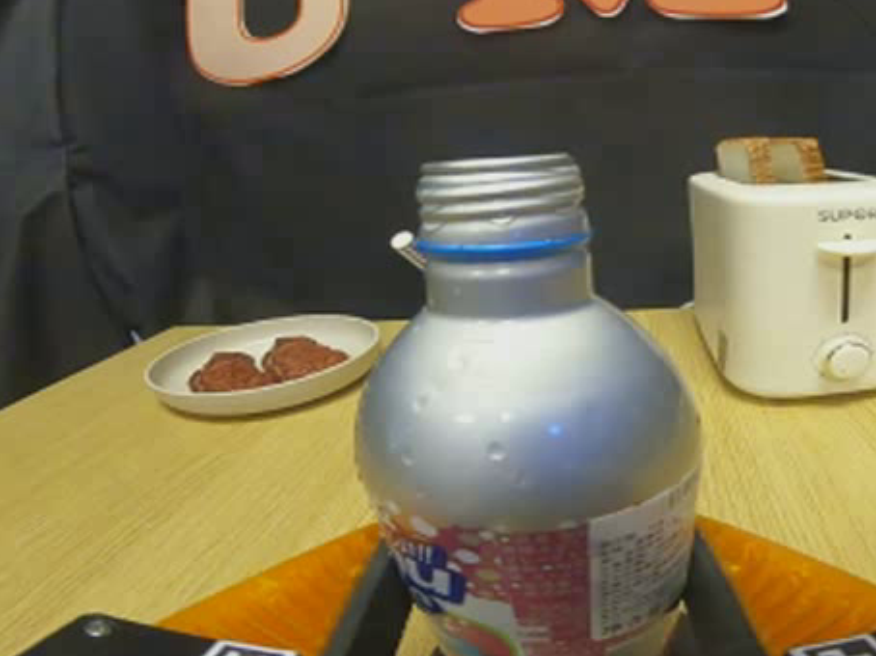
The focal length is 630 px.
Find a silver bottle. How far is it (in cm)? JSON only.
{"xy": [531, 415], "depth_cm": 9.6}
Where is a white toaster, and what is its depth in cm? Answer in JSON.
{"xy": [805, 247], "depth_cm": 37.8}
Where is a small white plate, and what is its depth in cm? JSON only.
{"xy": [332, 328], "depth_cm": 61.2}
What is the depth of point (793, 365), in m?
0.40
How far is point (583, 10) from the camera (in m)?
0.71
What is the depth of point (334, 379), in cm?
50.2
